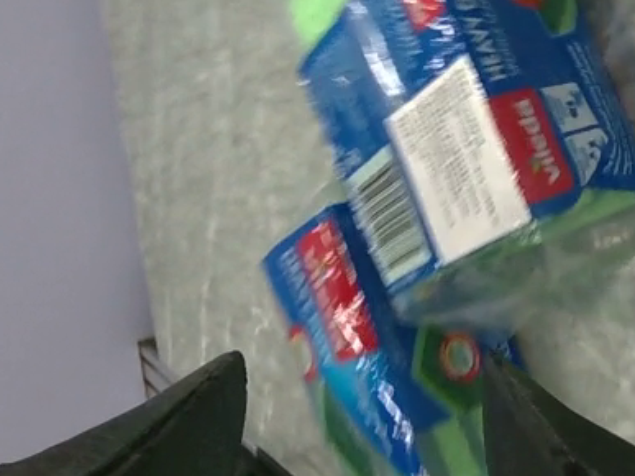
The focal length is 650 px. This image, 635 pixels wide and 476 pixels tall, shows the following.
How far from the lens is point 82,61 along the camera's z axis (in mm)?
659

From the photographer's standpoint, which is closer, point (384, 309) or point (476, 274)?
point (476, 274)

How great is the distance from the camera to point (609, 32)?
7.93 inches

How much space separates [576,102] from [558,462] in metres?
0.12

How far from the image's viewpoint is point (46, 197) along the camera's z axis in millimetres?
660

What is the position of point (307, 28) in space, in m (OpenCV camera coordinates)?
(-0.003, -0.073, 0.236)

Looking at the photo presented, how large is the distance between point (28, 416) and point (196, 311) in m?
0.25

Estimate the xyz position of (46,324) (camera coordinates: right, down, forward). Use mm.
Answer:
(-273, 89, 678)

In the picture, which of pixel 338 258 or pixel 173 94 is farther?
pixel 173 94

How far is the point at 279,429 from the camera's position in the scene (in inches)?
18.70

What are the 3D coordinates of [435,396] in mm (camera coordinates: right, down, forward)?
(43, 58, 231)

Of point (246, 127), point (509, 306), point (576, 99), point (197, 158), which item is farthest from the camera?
point (197, 158)

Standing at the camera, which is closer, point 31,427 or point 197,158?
point 197,158

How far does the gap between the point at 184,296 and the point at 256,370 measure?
133mm

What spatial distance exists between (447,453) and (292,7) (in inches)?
6.78

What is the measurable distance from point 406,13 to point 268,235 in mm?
254

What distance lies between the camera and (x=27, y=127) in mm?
641

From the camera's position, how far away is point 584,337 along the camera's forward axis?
0.748 ft

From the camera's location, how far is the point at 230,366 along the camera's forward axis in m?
0.14

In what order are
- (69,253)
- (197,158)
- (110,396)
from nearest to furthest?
(197,158), (69,253), (110,396)

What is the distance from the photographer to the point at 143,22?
540 mm

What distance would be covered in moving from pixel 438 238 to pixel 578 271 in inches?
2.21

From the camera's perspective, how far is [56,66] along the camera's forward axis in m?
0.65
